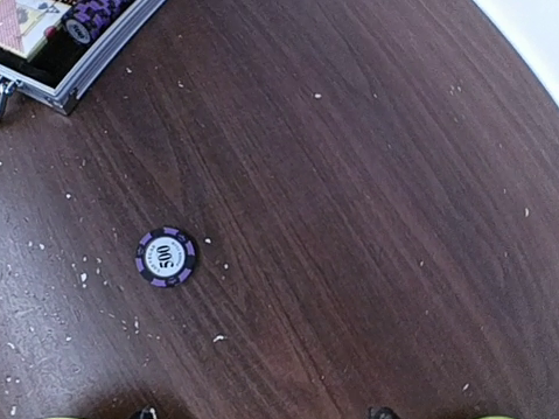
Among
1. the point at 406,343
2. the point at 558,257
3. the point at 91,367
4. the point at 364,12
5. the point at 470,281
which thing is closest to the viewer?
the point at 91,367

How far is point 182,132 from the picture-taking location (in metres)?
0.29

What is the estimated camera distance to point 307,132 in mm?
308

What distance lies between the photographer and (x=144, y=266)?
0.822 feet

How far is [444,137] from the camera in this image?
0.33 m

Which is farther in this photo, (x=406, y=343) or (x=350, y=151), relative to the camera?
(x=350, y=151)

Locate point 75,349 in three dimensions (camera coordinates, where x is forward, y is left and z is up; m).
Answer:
(0.230, 0.136, -0.094)

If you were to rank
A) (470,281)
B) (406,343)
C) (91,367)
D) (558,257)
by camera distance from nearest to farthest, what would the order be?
1. (91,367)
2. (406,343)
3. (470,281)
4. (558,257)

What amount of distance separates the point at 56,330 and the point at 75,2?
27.9 cm

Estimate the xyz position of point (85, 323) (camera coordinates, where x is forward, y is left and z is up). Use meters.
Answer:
(0.237, 0.130, -0.077)

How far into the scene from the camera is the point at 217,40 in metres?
0.32

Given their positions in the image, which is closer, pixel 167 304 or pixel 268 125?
pixel 167 304

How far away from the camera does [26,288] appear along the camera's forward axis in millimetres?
235

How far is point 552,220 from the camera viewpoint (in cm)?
33.1

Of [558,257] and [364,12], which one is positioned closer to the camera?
[558,257]

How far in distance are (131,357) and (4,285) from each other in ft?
0.36

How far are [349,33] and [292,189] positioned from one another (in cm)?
17.6

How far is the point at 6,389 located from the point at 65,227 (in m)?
0.13

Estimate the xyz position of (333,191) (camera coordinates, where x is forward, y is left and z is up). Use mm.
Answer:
(296, -40, 13)

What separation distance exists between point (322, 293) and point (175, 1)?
292 mm

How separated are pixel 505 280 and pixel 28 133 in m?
0.42

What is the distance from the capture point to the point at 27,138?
0.878ft

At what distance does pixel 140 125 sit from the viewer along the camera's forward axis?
287 mm
